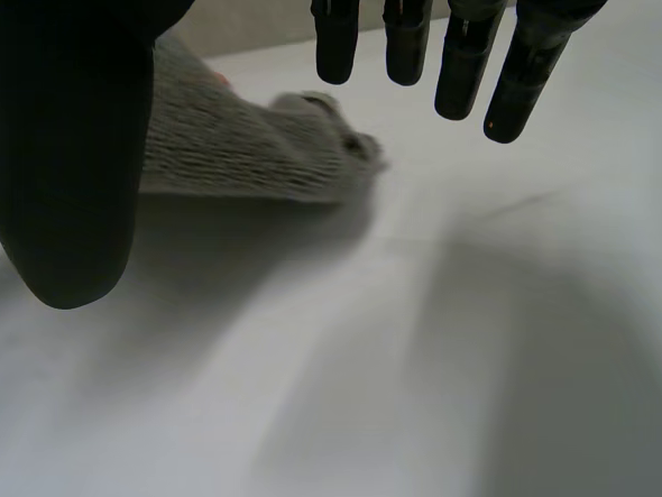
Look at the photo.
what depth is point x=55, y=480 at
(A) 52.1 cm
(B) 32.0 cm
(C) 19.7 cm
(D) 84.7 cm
C
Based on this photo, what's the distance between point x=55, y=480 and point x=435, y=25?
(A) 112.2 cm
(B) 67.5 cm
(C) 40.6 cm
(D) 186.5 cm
B
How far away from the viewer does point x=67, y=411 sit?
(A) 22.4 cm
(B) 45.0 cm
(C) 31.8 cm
A
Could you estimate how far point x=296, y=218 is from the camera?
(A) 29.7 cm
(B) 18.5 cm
A
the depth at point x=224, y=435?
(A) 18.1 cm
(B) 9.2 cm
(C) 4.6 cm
A
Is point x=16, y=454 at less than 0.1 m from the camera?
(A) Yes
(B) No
B
